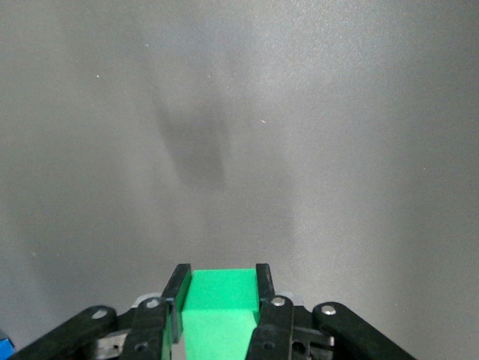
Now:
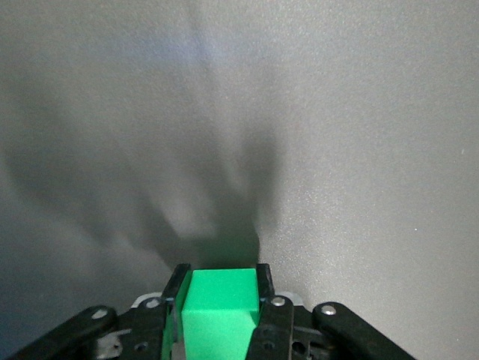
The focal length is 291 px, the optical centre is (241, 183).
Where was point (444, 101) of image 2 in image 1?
hidden
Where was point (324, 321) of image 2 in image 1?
on the gripper
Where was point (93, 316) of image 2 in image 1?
on the gripper
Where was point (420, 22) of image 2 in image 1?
hidden
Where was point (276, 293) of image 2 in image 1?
on the gripper
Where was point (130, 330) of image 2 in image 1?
on the gripper
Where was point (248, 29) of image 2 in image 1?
hidden
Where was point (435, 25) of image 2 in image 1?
hidden
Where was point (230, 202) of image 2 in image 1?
out of view
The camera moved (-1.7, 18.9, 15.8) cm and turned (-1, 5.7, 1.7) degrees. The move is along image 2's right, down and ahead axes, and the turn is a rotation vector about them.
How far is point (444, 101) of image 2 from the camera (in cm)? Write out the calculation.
Match in image 1: hidden, so can't triangulate
Estimated depth ≈ 14.2 cm
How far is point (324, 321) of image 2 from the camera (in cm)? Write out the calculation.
Match in image 1: it moves with the camera, so can't triangulate
Estimated depth ≈ 10.4 cm
